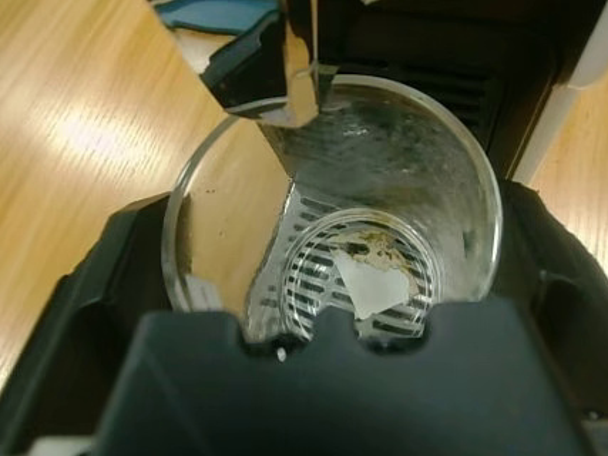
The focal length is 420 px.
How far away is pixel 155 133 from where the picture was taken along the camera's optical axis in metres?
0.254

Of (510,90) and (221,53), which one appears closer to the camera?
(221,53)

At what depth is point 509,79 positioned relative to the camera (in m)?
0.086

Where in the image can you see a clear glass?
(333, 210)

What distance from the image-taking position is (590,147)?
187mm

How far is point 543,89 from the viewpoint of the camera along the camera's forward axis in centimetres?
8.5

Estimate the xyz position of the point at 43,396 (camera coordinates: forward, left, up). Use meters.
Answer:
(0.070, 0.042, -0.027)

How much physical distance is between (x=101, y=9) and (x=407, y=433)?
35.4 centimetres

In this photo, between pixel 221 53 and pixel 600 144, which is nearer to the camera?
pixel 221 53

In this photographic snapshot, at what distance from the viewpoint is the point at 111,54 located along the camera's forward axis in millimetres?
287

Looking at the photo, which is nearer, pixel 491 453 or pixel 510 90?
pixel 491 453

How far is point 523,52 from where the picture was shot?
78mm

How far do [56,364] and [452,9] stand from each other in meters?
0.093

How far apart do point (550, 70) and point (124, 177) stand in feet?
0.739

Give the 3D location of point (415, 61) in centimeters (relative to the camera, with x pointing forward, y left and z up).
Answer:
(9.0, -2.4, 3.6)

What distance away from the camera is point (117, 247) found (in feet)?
0.308

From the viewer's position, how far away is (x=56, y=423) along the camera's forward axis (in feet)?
0.236

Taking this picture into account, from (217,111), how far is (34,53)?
6.37 inches
